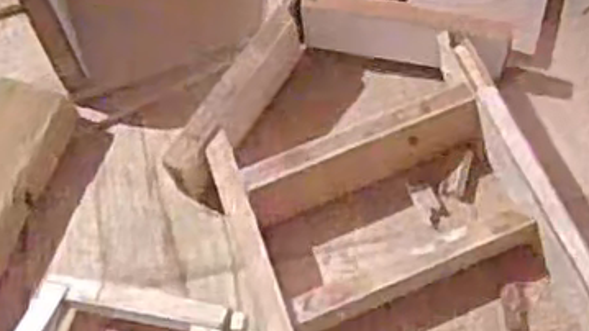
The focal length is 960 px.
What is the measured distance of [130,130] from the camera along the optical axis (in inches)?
31.52

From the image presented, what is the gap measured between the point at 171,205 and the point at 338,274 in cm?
14.5

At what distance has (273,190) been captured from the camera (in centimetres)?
69.4

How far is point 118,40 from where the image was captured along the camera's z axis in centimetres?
82.0

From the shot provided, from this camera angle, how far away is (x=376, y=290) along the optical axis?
2.204ft

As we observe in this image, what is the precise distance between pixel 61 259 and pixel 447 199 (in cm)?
28.7

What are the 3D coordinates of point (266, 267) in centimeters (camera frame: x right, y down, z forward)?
(-1.8, 6.9, 67.4)

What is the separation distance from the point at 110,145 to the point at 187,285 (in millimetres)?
145

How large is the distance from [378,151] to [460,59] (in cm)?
9.3

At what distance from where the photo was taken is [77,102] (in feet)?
2.589

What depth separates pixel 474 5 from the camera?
80.9 cm

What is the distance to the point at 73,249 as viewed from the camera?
74.6 cm

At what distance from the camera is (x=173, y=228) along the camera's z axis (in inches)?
29.61

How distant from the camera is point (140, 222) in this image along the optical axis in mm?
756

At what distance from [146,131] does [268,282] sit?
8.01 inches

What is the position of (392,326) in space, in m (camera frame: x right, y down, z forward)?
(0.071, 0.115, 0.698)

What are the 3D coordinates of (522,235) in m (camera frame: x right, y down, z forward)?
(0.162, 0.050, 0.680)
